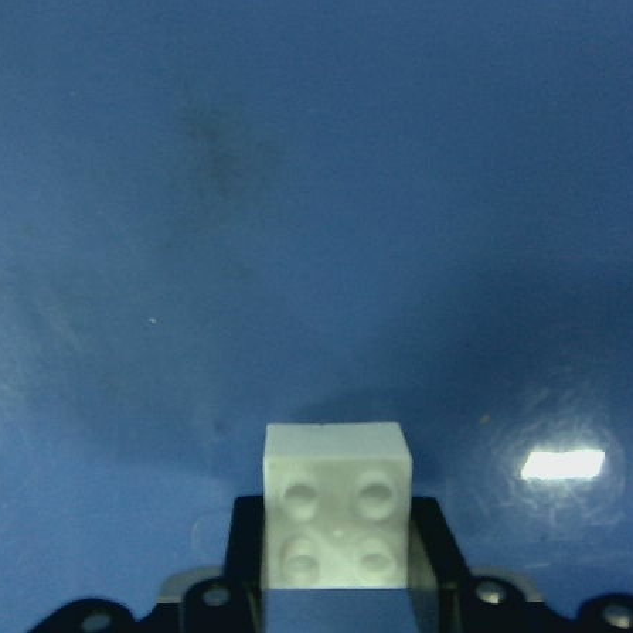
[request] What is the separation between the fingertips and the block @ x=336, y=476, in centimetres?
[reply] approx. 2.6 centimetres
